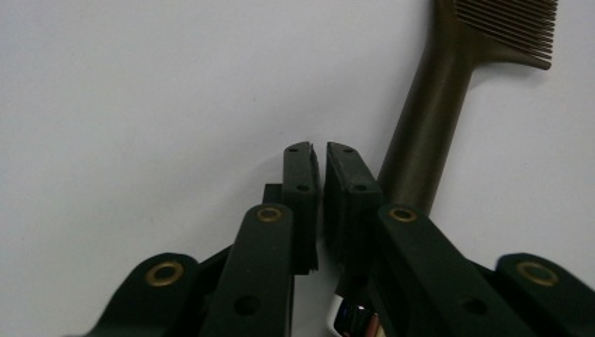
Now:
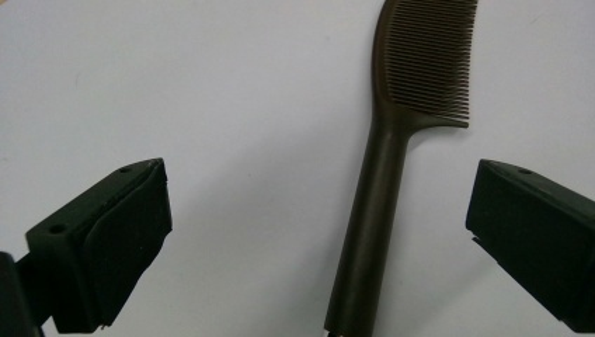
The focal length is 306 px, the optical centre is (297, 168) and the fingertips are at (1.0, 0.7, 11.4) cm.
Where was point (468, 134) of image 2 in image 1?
[544, 78]
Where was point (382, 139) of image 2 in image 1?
[442, 61]
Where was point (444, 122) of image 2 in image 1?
[520, 58]
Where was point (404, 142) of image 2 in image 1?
[468, 73]
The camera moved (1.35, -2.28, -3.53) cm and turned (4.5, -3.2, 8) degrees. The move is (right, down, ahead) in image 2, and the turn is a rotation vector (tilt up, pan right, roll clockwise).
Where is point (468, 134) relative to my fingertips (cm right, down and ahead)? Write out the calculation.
Same point in image 1: (544, 78)
Lens distortion: small
Corrected for the turn = (544, 78) rotated by (-4.5, 3.2, -8) degrees = (553, 65)
Shift in x = 553 − 468 = 85 px
Pixels from centre = 553 − 297 = 256 px
Depth = (focal length × move right − pixels from centre × move ahead) ÷ shift = (306 × 1.35 − 256 × (-3.53)) ÷ 85 = (413.1 − (-903.68)) ÷ 85 = 1316.78 ÷ 85 = 15.5 cm
Right of the camera = (x − centre x) × depth ÷ focal length = (468 − 297) × 15.5 ÷ 306 = 8.7 cm
Down from the camera = (y − centre y) × depth ÷ focal length = (134 − 168) × 15.5 ÷ 306 = -1.7 cm
From the fingertips = (right, down, depth) − fingertips = (8.7, -1.7, 15.5) − (1.0, 0.7, 11.4) = (7.7, -2.4, 4.1) cm
Is that point where the fingertips would close? no
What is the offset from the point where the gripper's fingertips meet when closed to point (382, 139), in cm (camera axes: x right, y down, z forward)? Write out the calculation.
Same point in image 1: (442, 61)
Lens distortion: small
Corrected for the turn = (442, 61) rotated by (-4.5, 3.2, -8) degrees = (444, 65)
Shift in y = 65 − 139 = -74 px
Pixels from centre = 65 − 168 = -103 px
Depth = (focal length × move down − pixels from centre × move ahead) ÷ shift = (306 × (-2.28) − (-103) × (-3.53)) ÷ (-74) = (-697.68 − 363.59) ÷ (-74) = -1061.27 ÷ (-74) = 14.3 cm
Right of the camera = (x − centre x) × depth ÷ focal length = (382 − 297) × 14.3 ÷ 306 = 4.0 cm
Down from the camera = (y − centre y) × depth ÷ focal length = (139 − 168) × 14.3 ÷ 306 = -1.4 cm
From the fingertips = (right, down, depth) − fingertips = (4.0, -1.4, 14.3) − (1.0, 0.7, 11.4) = (3.0, -2.1, 2.9) cm
Is that point where the fingertips would close? no
